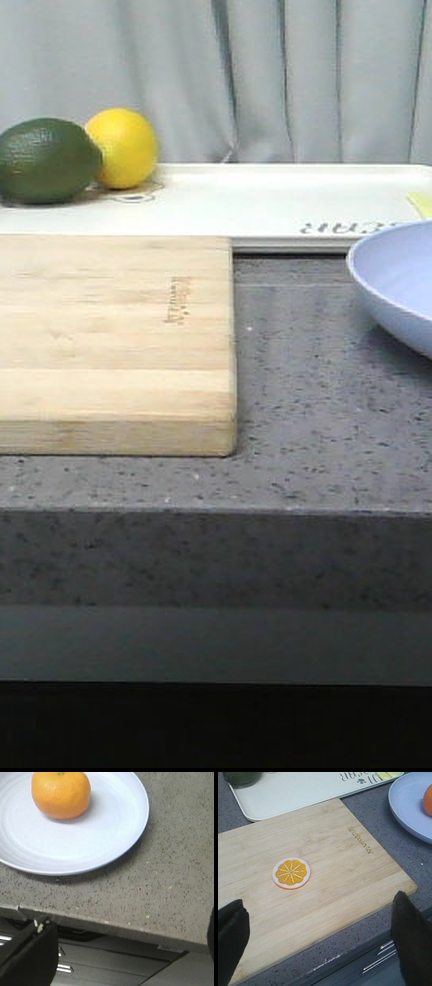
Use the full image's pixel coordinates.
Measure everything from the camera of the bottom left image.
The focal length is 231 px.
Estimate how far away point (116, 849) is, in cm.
29.1
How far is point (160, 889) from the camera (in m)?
0.28
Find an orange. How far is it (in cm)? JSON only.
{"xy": [61, 790], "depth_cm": 27.3}
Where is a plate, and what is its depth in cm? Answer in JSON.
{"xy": [100, 830], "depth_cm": 31.6}
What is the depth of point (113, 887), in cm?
27.7
